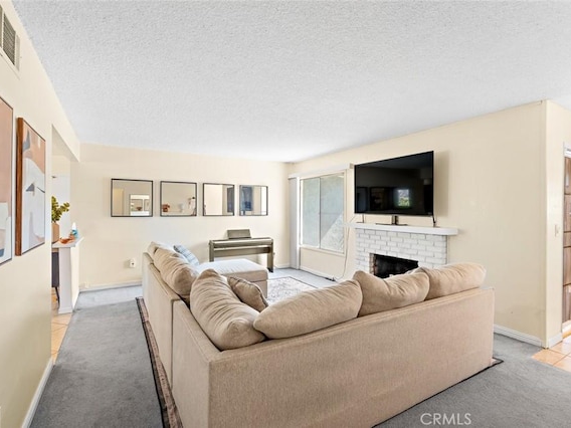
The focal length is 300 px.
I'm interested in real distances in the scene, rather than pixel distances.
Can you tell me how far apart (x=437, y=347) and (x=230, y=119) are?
2880mm

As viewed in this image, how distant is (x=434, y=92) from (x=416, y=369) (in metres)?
2.22

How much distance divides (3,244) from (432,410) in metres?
2.46

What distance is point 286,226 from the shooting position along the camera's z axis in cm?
642

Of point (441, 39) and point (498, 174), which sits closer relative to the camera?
point (441, 39)

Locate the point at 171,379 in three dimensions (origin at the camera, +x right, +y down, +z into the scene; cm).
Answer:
(-73, 106, 192)

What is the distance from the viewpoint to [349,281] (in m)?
1.77

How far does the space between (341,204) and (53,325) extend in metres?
4.31

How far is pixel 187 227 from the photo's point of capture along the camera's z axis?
532cm

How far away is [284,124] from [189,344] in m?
2.78

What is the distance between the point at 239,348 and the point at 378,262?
12.2 feet

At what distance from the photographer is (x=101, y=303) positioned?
3918 mm

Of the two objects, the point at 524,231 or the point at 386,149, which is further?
the point at 386,149

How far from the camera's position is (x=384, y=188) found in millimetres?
4276

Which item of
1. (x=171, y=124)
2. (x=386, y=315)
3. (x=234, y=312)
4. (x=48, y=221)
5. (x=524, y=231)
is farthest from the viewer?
(x=171, y=124)

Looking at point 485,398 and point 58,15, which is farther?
point 485,398

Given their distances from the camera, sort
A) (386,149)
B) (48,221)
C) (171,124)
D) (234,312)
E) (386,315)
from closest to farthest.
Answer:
(234,312) → (386,315) → (48,221) → (171,124) → (386,149)

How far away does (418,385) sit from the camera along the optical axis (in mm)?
1865

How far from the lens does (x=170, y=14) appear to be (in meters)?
1.59

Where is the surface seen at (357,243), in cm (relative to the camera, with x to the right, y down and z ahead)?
(114, 47, 482)

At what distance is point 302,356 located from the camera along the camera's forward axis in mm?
1379

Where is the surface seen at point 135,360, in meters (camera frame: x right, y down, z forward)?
(-1.24, 1.21, 2.46)

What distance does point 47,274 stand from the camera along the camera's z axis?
2202 mm
